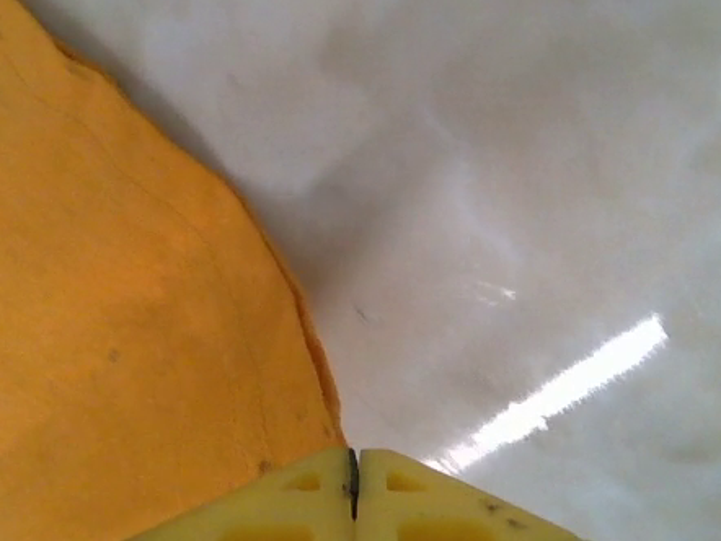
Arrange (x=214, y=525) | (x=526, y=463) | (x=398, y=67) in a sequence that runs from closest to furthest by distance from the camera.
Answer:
(x=214, y=525), (x=398, y=67), (x=526, y=463)

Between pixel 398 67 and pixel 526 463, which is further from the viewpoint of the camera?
pixel 526 463

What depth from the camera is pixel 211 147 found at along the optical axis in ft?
0.469

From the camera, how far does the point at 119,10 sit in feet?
0.450

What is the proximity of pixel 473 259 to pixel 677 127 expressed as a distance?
47 mm

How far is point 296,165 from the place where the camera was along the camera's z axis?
5.52 inches

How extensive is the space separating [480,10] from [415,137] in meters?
0.028

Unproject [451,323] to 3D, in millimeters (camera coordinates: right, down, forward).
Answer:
(20, 12, 145)

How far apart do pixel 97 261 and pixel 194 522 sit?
92mm

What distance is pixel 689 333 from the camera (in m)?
0.134

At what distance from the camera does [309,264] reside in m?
0.148

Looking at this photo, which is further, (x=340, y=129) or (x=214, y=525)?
(x=340, y=129)

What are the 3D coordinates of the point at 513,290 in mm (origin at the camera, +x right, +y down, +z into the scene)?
(33, 4, 139)

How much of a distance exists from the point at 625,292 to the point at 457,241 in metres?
0.036

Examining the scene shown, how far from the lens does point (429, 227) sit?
139mm

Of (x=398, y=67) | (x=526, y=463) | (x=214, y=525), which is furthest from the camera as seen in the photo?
(x=526, y=463)

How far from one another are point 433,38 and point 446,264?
4.8 cm

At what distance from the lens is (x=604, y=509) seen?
15.2cm

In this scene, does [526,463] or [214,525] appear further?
[526,463]

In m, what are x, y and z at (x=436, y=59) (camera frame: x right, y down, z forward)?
(0.015, -0.042, 0.127)

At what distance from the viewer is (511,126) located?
0.420ft

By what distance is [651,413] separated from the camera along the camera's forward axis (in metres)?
0.142

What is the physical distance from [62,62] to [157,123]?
2.4 centimetres
